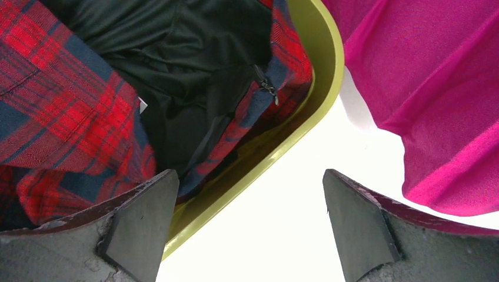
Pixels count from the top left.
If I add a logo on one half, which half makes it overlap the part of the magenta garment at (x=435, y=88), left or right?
right
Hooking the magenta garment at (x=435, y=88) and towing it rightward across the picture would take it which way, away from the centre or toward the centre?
away from the centre
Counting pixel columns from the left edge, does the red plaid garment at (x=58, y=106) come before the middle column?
yes
